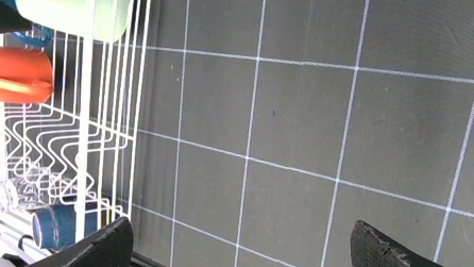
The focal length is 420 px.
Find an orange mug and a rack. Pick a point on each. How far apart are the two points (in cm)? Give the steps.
Orange mug: pixel (4, 74), depth ≈ 56.3 cm
Rack: pixel (101, 104), depth ≈ 59.3 cm
Gap across the image ≈ 12.8 cm
Depth gap = 59.3 - 56.3 = 3.0 cm
Distance = √(gap across the image² + depth gap²) = √(12.8² + 3.0²) = 13.1 cm
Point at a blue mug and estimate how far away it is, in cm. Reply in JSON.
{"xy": [53, 221], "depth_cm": 55.4}
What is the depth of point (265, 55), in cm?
43.8
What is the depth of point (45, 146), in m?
0.69
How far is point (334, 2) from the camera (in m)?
0.39
